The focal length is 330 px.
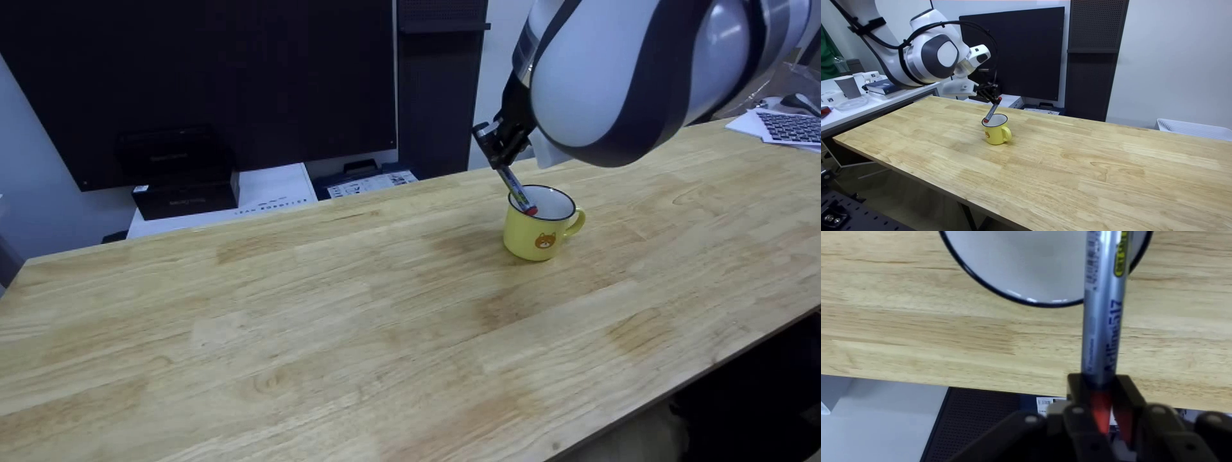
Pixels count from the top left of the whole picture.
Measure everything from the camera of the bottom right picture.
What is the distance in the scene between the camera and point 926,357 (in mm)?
382

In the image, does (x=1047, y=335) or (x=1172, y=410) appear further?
(x=1047, y=335)

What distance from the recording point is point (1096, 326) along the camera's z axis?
0.475ft

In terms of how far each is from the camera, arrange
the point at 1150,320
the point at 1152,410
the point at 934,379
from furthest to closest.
the point at 934,379, the point at 1150,320, the point at 1152,410

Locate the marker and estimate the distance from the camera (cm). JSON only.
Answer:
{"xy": [1104, 293], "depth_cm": 13.6}

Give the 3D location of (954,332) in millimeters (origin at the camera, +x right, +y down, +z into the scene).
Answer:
(-73, -15, 341)

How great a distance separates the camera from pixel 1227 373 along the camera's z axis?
1.055 feet

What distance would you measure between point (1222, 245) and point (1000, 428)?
0.210 meters

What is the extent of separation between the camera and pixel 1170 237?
0.757 feet

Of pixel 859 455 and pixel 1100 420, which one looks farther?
pixel 859 455

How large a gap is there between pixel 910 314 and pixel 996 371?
0.111 m

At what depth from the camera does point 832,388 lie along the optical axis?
3.282ft

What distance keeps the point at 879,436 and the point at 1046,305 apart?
1005mm

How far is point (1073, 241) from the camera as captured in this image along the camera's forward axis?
0.204m

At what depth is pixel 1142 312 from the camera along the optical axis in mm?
283

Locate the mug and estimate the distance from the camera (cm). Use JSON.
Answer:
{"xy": [1016, 248], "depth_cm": 19.4}

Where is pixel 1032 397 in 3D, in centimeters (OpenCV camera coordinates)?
(1.4, 12.5, 79.9)

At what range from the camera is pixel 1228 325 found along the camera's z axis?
0.909 ft

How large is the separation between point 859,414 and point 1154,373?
0.997 m
